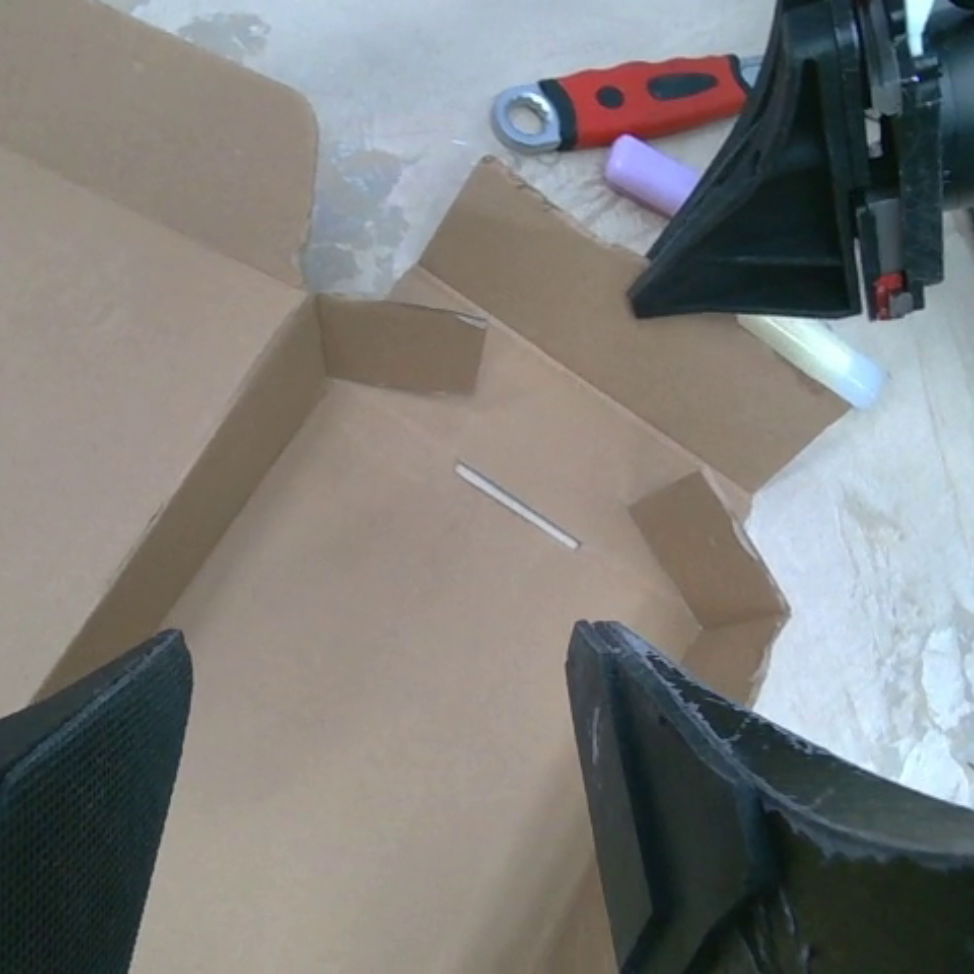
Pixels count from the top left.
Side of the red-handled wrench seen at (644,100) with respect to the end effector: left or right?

To reach the red-handled wrench seen at (644,100), the hand has to go right.

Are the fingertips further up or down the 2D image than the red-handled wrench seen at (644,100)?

In the 2D image, the fingertips appear further down.

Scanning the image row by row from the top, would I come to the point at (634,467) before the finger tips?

Yes.

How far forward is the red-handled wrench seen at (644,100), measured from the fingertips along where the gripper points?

Along the gripper's pointing direction, the red-handled wrench seen at (644,100) lies ahead of the fingertips by 32.3cm.

